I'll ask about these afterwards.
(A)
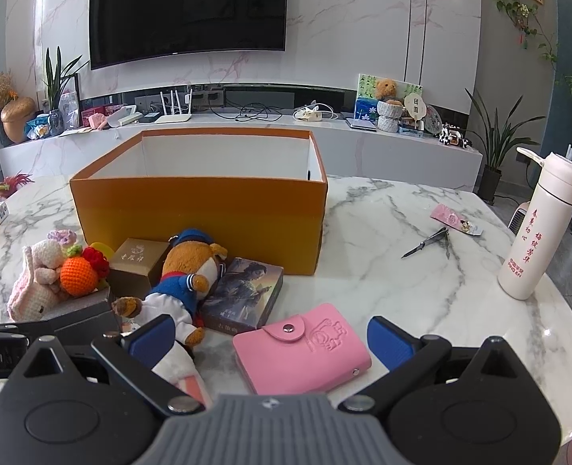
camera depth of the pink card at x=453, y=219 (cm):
45
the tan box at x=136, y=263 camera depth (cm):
27
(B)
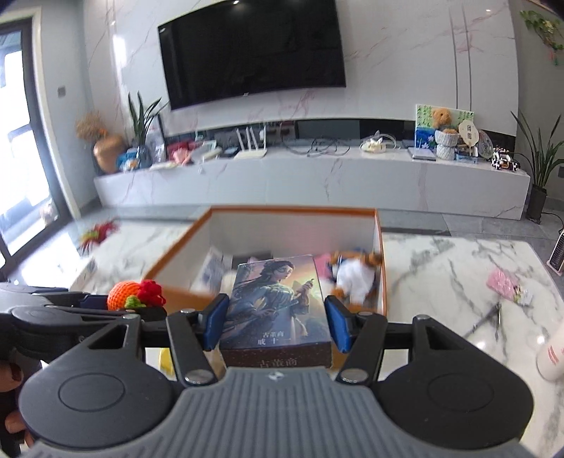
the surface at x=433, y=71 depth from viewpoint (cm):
111
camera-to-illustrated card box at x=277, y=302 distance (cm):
13
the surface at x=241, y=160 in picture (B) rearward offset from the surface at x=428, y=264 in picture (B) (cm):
110
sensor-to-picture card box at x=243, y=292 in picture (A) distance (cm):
27
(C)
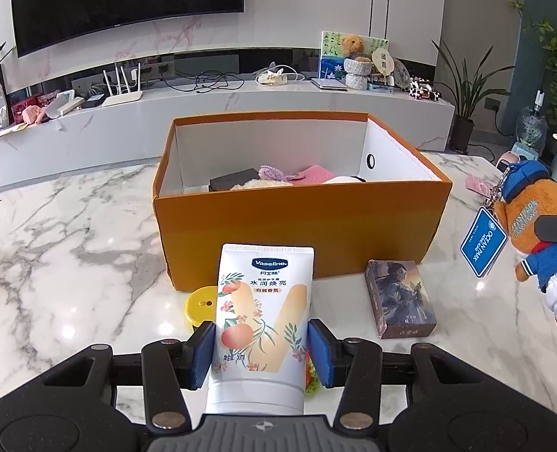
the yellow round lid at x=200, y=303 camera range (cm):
28
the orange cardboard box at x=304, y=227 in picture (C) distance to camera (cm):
29
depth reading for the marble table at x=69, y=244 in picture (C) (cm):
37
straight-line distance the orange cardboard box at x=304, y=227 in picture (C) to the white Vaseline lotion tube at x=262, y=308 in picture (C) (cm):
15
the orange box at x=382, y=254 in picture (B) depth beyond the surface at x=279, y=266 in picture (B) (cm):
14
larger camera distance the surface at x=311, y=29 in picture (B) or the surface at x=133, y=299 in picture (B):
surface at x=311, y=29 in picture (B)
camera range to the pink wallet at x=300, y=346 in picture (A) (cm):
22
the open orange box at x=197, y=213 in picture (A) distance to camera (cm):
30
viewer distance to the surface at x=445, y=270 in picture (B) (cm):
41
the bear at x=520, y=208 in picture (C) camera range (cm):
19
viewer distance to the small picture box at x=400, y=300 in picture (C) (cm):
29
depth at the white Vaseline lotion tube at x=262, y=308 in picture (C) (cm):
15
